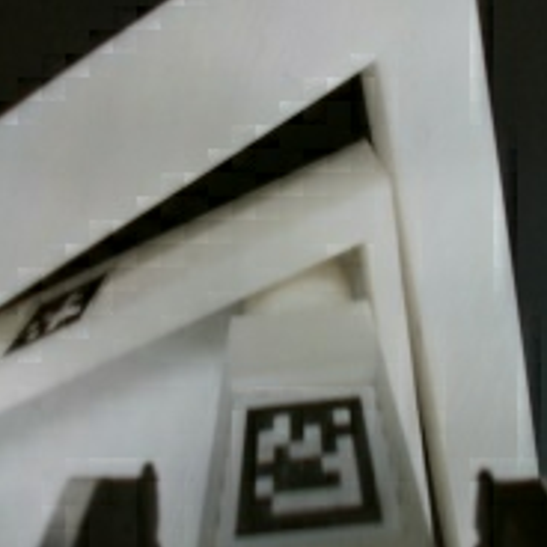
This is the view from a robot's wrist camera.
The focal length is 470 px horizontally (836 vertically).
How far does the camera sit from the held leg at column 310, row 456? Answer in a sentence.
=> The camera is separated from the held leg at column 310, row 456 by 8.2cm.
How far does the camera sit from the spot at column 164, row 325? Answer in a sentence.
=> The camera is separated from the spot at column 164, row 325 by 10.4cm.
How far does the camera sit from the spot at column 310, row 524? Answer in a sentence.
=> The camera is separated from the spot at column 310, row 524 by 7.4cm.
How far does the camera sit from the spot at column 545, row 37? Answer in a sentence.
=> The camera is separated from the spot at column 545, row 37 by 11.9cm.
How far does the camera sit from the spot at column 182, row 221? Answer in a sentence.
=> The camera is separated from the spot at column 182, row 221 by 12.6cm.
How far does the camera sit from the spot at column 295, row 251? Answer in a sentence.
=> The camera is separated from the spot at column 295, row 251 by 10.1cm.
